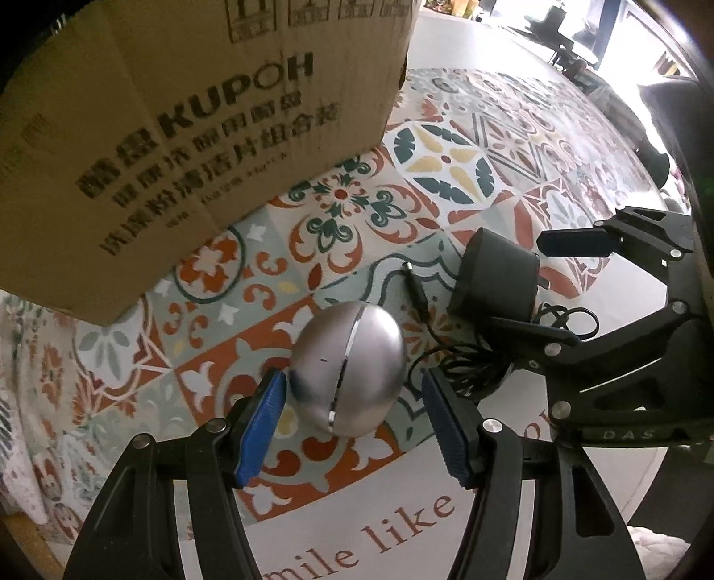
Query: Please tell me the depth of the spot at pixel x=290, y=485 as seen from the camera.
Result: About 12.0 cm from the camera.
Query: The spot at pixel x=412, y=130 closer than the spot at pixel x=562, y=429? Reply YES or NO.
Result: NO
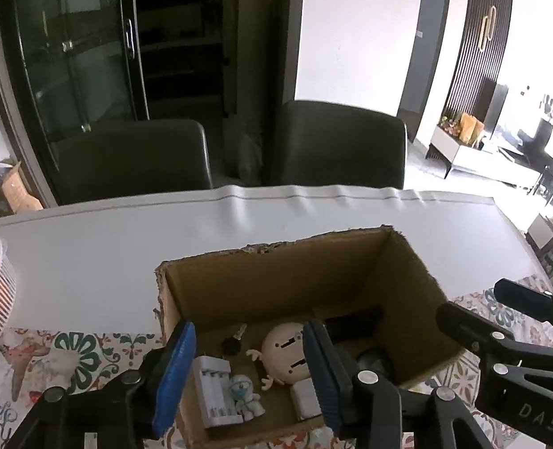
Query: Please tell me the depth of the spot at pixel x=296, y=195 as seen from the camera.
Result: About 53.7 cm from the camera.
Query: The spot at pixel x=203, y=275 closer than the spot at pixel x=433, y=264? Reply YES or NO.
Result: YES
